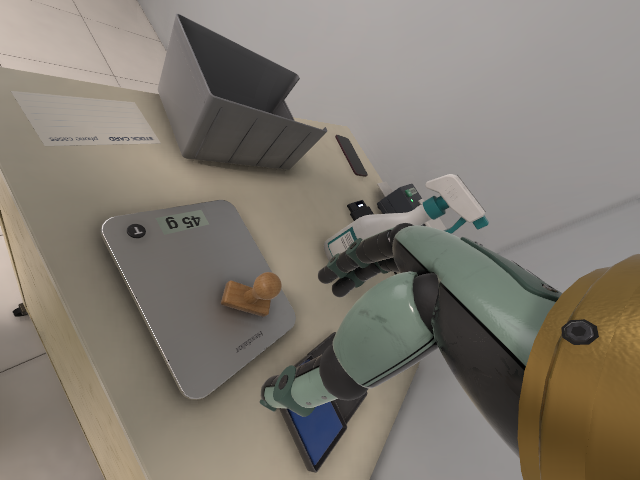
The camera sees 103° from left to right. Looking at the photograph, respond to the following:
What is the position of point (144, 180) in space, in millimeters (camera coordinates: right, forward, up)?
(-235, 342, 80)

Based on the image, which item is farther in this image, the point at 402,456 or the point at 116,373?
the point at 402,456

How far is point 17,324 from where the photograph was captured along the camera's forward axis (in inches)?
31.09

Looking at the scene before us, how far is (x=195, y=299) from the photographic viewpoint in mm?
298

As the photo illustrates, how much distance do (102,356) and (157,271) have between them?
0.090 m

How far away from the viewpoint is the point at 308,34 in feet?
3.805

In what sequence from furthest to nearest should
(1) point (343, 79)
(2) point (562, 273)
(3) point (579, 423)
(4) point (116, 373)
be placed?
1. (1) point (343, 79)
2. (2) point (562, 273)
3. (4) point (116, 373)
4. (3) point (579, 423)

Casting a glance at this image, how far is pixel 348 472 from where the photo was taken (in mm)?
342

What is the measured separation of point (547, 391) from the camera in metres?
0.036

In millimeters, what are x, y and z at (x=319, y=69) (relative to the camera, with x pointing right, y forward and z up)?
(-2, 1173, 784)

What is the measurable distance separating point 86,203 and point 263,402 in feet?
1.034

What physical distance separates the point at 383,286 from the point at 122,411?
28.7 cm

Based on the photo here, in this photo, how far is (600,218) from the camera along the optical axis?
0.741 m

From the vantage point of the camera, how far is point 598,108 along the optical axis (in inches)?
28.50

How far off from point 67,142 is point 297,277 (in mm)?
345

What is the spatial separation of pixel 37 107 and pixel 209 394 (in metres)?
0.387

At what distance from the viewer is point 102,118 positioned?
0.343 meters

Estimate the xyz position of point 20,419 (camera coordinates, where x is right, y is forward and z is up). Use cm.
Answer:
(-83.9, 71.5, -50.3)

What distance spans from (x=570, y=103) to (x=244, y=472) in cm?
114.9

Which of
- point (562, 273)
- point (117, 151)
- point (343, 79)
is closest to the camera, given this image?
point (117, 151)

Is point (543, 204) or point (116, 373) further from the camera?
point (543, 204)

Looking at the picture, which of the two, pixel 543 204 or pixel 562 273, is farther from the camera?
pixel 543 204

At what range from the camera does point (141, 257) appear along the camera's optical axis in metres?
0.282
